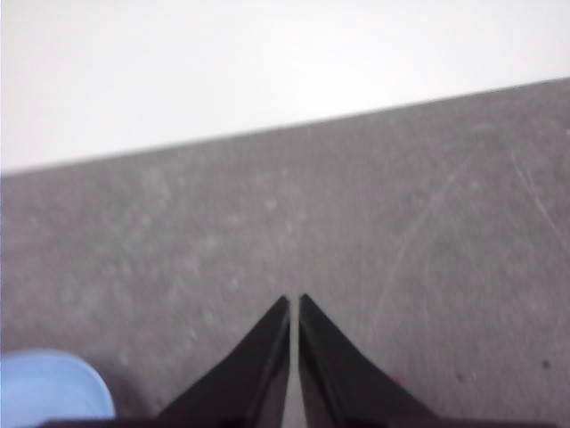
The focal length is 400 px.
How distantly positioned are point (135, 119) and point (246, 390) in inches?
27.60

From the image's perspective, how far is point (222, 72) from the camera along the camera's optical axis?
65.8cm

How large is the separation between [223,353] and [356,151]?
0.364 metres

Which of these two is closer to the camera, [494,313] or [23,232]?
[494,313]

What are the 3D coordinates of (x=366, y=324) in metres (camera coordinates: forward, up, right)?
(0.297, -0.082, 0.055)

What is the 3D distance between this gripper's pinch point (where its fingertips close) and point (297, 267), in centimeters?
24.4

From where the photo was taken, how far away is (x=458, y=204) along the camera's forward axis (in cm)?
41.1

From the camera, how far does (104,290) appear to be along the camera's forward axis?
1.263ft

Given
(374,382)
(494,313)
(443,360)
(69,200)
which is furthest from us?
(69,200)

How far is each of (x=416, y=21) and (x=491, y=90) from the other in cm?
18.0

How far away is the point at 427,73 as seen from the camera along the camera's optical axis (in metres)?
0.669

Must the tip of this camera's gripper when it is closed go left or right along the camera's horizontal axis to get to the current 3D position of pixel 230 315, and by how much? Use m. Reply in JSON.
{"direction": "left", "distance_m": 0.052}

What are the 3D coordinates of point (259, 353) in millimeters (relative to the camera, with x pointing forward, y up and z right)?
(86, -30, -7)

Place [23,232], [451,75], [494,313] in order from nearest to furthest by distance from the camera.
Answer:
[494,313] → [23,232] → [451,75]

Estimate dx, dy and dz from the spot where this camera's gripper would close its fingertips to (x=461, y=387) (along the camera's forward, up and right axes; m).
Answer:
(0.119, -0.075, 0.101)

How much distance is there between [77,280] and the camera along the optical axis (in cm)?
40.7

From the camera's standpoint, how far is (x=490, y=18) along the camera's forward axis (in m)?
0.627

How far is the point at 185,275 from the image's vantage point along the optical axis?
385 mm

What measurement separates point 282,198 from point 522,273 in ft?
0.866

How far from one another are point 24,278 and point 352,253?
0.344 meters

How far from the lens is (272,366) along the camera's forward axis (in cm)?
8.4

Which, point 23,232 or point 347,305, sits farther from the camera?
point 23,232

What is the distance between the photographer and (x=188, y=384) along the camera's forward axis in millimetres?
278

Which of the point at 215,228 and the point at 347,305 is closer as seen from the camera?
the point at 347,305

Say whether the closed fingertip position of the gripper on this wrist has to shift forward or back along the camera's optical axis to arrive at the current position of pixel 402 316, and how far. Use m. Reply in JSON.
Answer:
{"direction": "forward", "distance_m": 0.174}

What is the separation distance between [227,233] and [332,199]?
127mm

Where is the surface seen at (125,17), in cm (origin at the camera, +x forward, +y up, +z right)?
(61.1, 29.6, -25.3)
